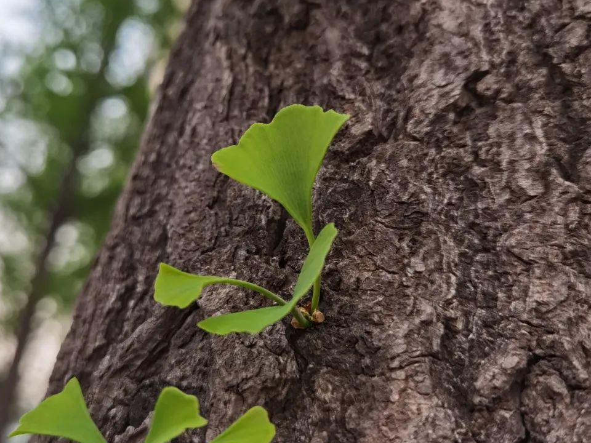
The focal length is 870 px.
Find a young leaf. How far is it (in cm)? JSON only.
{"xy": [283, 157], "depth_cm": 20.2}
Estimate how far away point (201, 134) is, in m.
0.27
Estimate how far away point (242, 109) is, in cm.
26.8
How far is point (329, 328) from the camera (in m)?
0.22
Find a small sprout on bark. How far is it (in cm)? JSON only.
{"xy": [158, 434], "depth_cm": 18.1}
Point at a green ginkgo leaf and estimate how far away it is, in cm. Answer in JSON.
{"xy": [277, 311], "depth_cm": 18.5}
